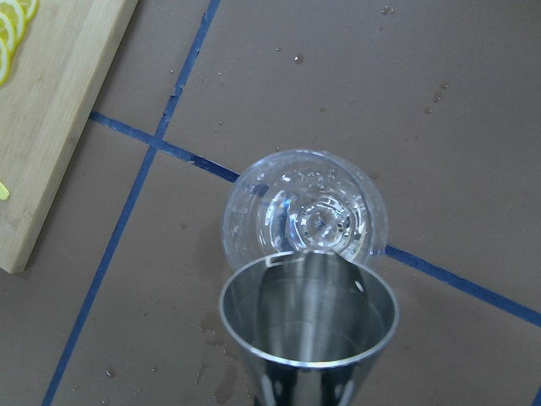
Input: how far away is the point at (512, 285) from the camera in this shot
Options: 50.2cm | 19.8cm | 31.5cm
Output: 31.5cm
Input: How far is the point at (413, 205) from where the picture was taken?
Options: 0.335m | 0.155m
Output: 0.335m
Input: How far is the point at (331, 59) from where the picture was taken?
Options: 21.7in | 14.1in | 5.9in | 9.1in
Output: 14.1in
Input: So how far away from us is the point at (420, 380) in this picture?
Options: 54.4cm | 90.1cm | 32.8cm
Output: 32.8cm
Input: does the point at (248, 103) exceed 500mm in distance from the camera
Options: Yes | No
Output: No
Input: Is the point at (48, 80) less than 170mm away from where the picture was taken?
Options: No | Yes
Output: No
